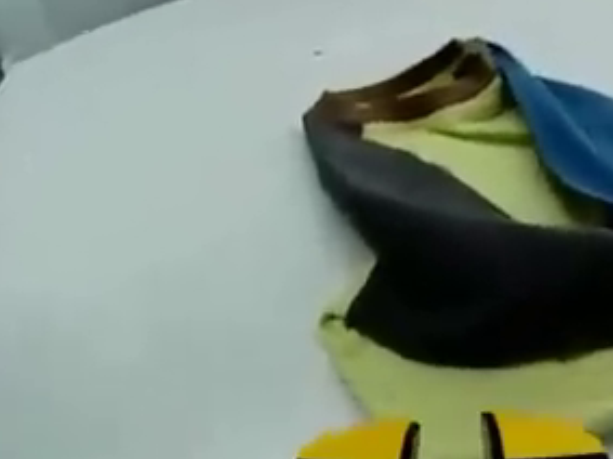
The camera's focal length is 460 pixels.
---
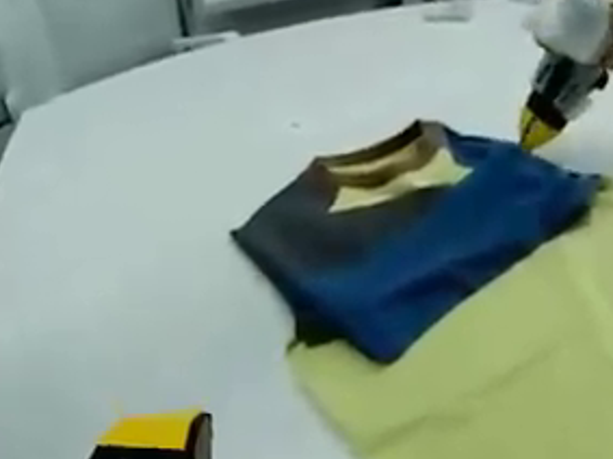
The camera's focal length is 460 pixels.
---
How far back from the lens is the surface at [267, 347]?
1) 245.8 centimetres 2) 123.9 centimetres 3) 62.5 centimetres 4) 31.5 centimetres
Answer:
4)
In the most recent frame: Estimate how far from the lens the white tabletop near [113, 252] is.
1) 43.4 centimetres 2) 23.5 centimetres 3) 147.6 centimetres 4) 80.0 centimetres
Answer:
1)
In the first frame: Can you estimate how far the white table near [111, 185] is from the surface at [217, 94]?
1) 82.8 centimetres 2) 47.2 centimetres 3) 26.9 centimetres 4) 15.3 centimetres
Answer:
4)
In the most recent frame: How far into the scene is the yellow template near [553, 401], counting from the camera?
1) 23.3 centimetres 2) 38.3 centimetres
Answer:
1)
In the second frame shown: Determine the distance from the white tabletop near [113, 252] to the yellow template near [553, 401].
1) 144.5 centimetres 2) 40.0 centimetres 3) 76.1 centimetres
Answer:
2)
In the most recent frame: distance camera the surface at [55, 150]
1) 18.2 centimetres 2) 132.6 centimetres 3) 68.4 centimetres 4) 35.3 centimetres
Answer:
3)
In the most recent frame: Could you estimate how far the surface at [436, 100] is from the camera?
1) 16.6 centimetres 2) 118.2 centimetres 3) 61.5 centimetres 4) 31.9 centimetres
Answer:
3)
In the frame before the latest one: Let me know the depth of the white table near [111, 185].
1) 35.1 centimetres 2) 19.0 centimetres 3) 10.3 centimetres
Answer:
1)
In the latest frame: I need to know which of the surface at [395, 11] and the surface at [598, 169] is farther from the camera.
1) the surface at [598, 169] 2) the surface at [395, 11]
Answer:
2)
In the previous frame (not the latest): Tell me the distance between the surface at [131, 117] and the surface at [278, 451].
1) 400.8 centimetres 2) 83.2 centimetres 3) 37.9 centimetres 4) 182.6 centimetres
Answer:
3)
